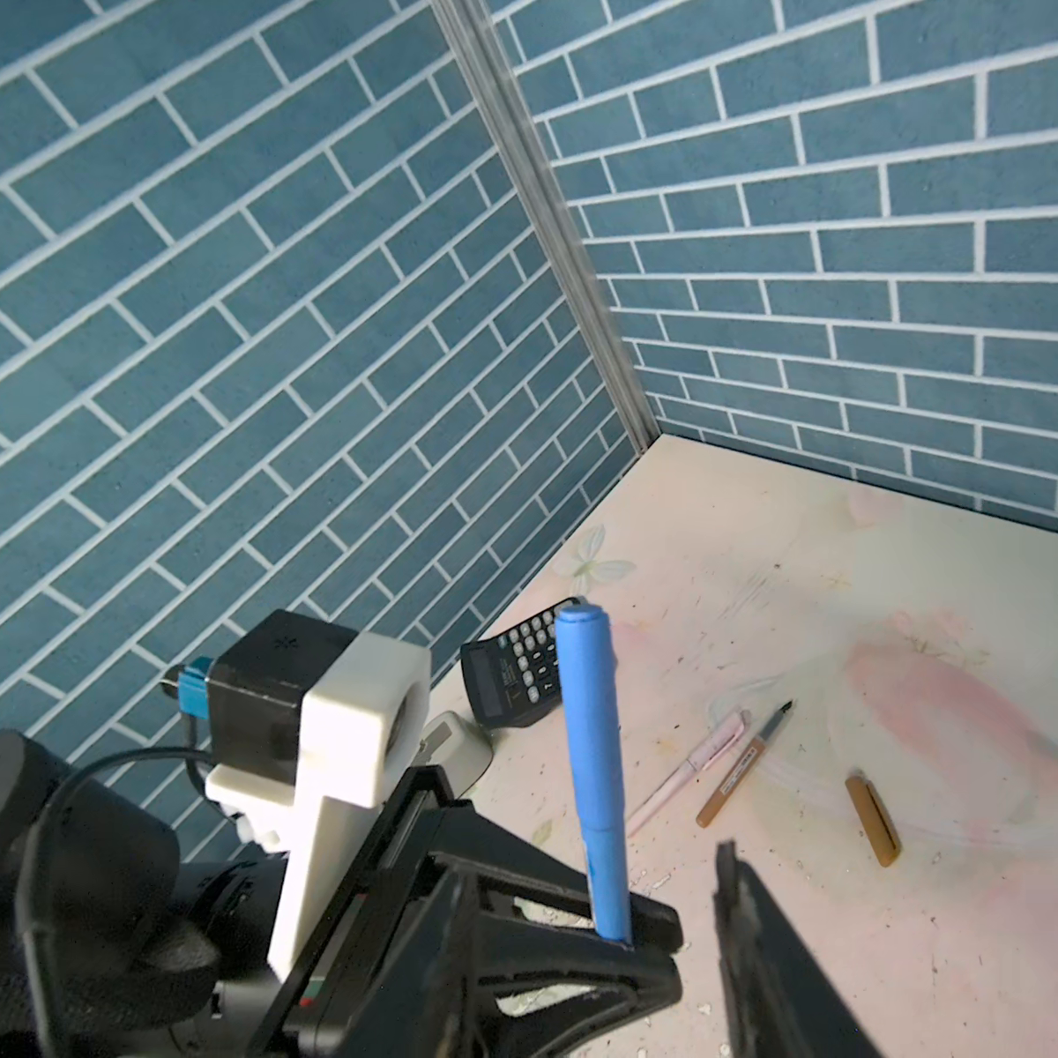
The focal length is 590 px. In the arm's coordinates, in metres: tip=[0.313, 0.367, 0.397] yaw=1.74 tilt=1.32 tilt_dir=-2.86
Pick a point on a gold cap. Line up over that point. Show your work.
Gold cap: at (872, 821)
Going straight down, the gripper lands: below the image
Error right in the image ≈ 0.061 m
Error up in the image ≈ 0.155 m
Image right, in the arm's axes = (cos(yaw), sin(yaw)) = (cos(1.74), sin(1.74)) = (-0.168, 0.986)
Image up, in the arm's axes = (-sin(yaw), cos(yaw)) = (-0.986, -0.168)
Move = error right · image right + error up · image up = 0.061 · (-0.168, 0.986) + 0.155 · (-0.986, -0.168) = (-0.163, 0.034) m
Target = tip + move = (0.313, 0.367) + (-0.163, 0.034) = (0.150, 0.401) m
Length of the move = √((-0.163)² + 0.034²) = 0.167 m
Lined up before the move (within 0.02 m)? 0.167 ≥ 0.02, so no
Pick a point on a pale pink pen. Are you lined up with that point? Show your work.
Pale pink pen: at (685, 772)
Going straight down, the gripper lands: below the image
Error right in the image ≈ -0.070 m
Error up in the image ≈ 0.221 m
Image right, in the arm's axes = (cos(yaw), sin(yaw)) = (cos(1.74), sin(1.74)) = (-0.168, 0.986)
Image up, in the arm's axes = (-sin(yaw), cos(yaw)) = (-0.986, -0.168)
Move = error right · image right + error up · image up = -0.070 · (-0.168, 0.986) + 0.221 · (-0.986, -0.168) = (-0.206, -0.106) m
Target = tip + move = (0.313, 0.367) + (-0.206, -0.106) = (0.107, 0.261) m
Length of the move = √((-0.206)² + (-0.106)²) = 0.232 m
Lined up (within 0.02 m)? 0.232 ≥ 0.02, so no
